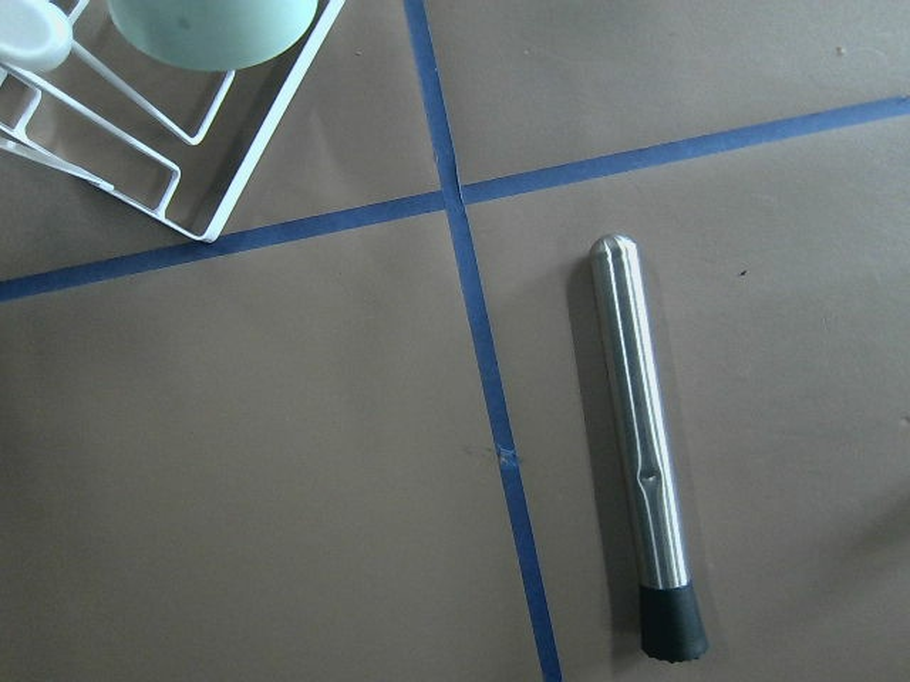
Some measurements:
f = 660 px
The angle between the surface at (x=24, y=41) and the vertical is 88 degrees.
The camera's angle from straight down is 2 degrees.
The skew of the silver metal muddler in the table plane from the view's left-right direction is 82 degrees.
